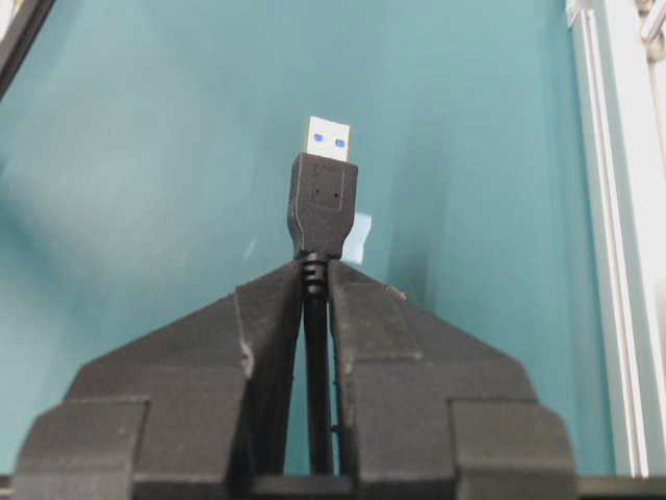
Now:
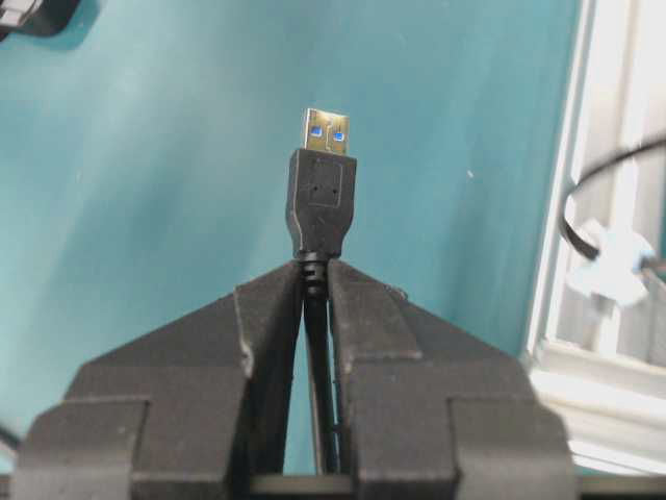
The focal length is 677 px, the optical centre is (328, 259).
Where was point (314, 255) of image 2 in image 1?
moved
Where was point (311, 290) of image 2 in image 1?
moved
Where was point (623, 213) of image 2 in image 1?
out of view
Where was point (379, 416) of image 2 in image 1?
on the gripper
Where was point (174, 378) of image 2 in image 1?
on the gripper
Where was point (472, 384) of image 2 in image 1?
on the gripper
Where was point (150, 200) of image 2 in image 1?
out of view
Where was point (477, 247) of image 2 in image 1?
out of view
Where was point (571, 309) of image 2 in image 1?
out of view
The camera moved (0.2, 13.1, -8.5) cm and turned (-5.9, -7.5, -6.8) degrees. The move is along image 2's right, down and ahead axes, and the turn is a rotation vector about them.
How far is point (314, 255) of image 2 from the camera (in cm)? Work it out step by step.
In image 1: it moved, so can't triangulate
Depth ≈ 16.1 cm
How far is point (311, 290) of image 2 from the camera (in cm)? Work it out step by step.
In image 1: it moved, so can't triangulate
Depth ≈ 15.9 cm
